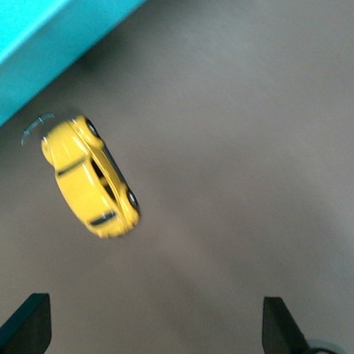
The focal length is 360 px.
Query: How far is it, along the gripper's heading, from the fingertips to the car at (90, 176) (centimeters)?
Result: Something like 12.7 cm.
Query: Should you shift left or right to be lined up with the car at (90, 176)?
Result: Confirmed: left.
